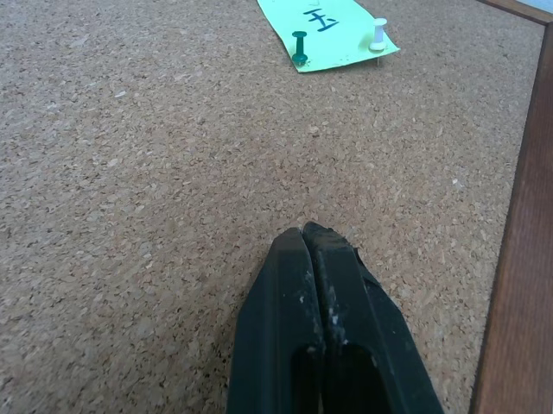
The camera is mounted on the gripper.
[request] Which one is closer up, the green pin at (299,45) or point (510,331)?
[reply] Looks like point (510,331).
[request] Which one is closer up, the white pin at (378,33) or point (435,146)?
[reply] Looks like point (435,146).
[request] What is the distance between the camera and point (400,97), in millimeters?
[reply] Looks like 156 millimeters.
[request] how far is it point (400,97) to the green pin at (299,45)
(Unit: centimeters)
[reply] That's roughly 5.2 centimeters.
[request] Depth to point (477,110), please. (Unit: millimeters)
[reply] The camera is 158 millimeters from point (477,110).
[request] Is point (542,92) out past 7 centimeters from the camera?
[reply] Yes.
